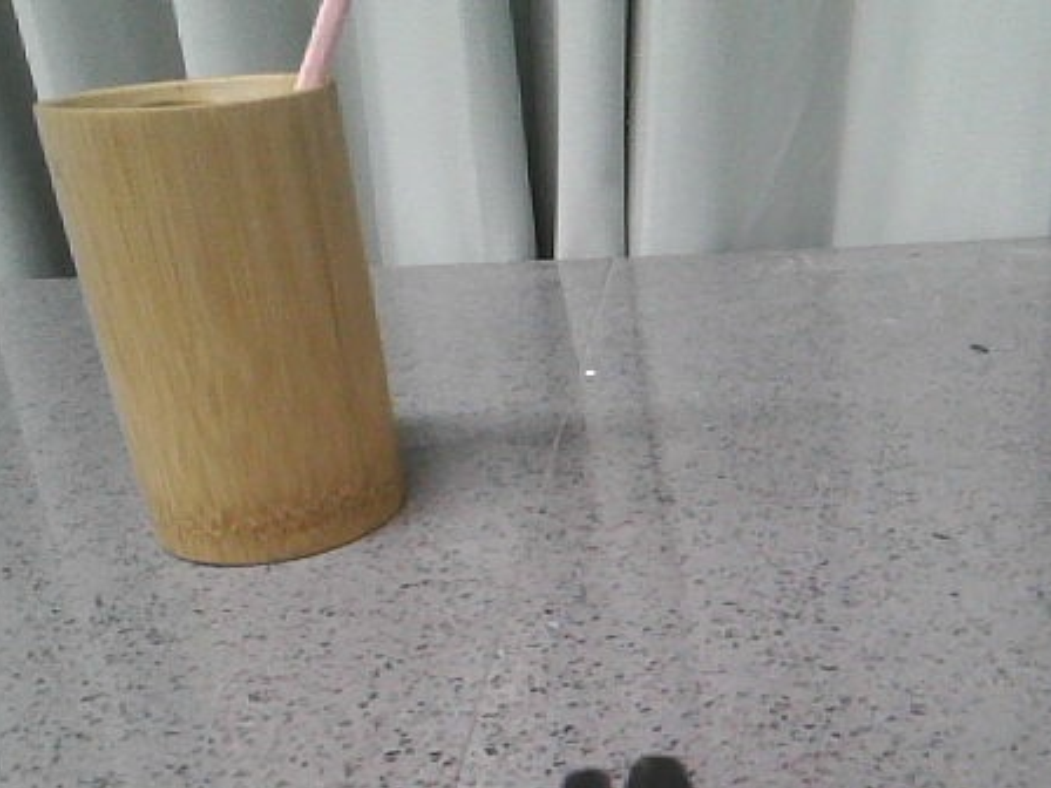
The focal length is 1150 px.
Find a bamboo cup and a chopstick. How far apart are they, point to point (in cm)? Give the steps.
Bamboo cup: pixel (233, 320), depth ≈ 30.7 cm
Chopstick: pixel (322, 38), depth ≈ 31.3 cm
Offset across the image ≈ 8.0 cm
Depth offset = 31.3 - 30.7 = 0.6 cm
Distance = √(offset across the image² + depth offset²) = √(8.0² + 0.6²) = 8.0 cm
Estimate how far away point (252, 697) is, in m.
0.28
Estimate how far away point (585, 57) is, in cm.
61.7
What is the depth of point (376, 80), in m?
0.65
